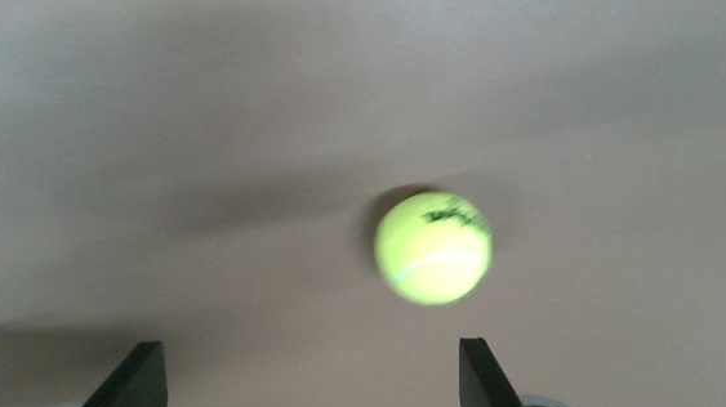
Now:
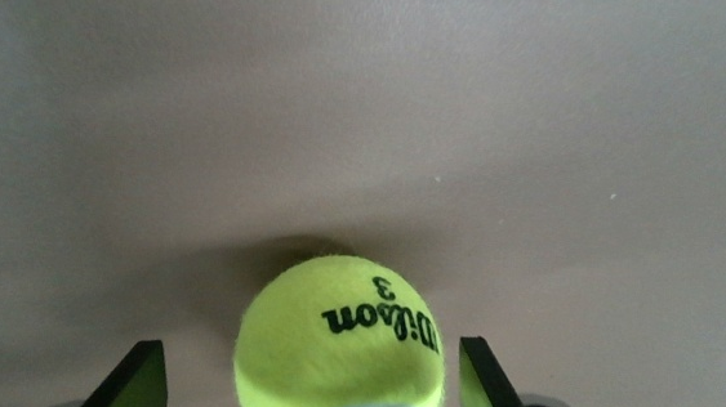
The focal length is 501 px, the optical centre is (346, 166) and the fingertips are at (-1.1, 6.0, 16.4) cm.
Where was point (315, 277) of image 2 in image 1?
[420, 199]
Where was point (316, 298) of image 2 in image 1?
[420, 208]
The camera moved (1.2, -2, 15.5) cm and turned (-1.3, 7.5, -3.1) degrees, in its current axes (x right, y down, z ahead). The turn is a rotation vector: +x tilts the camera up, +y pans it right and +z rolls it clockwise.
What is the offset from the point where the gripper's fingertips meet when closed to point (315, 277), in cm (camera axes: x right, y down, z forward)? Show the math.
Match in image 1: (420, 199)
Lens distortion: small
Corrected for the turn = (420, 199) rotated by (1.3, -7.5, 3.1) degrees = (352, 189)
Shift in y = 189 − 277 = -88 px
Pixels from centre = 189 − 166 = 23 px
Depth = (focal length × move down − pixels from centre × move ahead) / shift = (501 × (-2) − 23 × 15.5) / (-88) = (-1002 − 356.5) / (-88) = -1358.5 / (-88) = 15.4 cm
Right of the camera = (x − centre x) × depth / focal length = (315 − 346) × 15.4 / 501 = -1.0 cm
Down from the camera = (y − centre y) × depth / focal length = (277 − 166) × 15.4 / 501 = 3.4 cm
From the fingertips = (right, down, depth) − fingertips = (-1.0, 3.4, 15.4) − (-1.1, 6.0, 16.4) = (0.1, -2.6, -1.0) cm
Between the fingers? no
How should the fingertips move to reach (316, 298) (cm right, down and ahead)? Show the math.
Match in image 1: (420, 208)
Lens distortion: small
Corrected for the turn = (420, 208) rotated by (1.3, -7.5, 3.1) degrees = (352, 198)
Shift in y = 198 − 298 = -100 px
Pixels from centre = 198 − 166 = 32 px
Depth = (focal length × move down − pixels from centre × move ahead) / shift = (501 × (-2) − 32 × 15.5) / (-100) = (-1002 − 496) / (-100) = -1498 / (-100) = 15.0 cm
Right of the camera = (x − centre x) × depth / focal length = (316 − 346) × 15.0 / 501 = -0.9 cm
Down from the camera = (y − centre y) × depth / focal length = (298 − 166) × 15.0 / 501 = 4.0 cm
From the fingertips = (right, down, depth) − fingertips = (-0.9, 4.0, 15.0) − (-1.1, 6.0, 16.4) = (0.2, -2.0, -1.4) cm
Between the fingers? no
